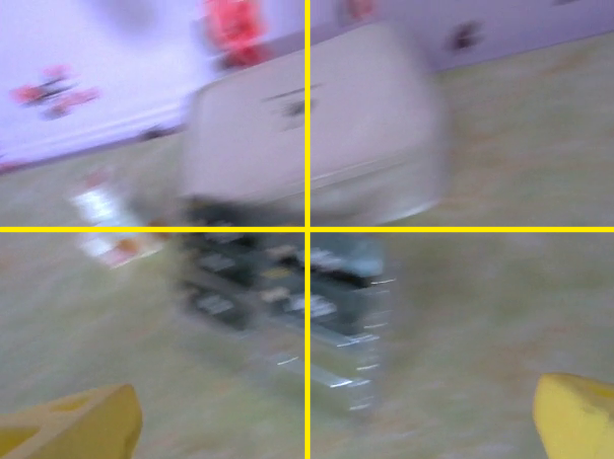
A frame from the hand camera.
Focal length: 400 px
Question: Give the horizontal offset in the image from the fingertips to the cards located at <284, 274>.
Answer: Estimate: 3.4 cm left.

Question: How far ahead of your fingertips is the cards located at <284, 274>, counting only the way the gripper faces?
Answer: Still 19.0 cm.

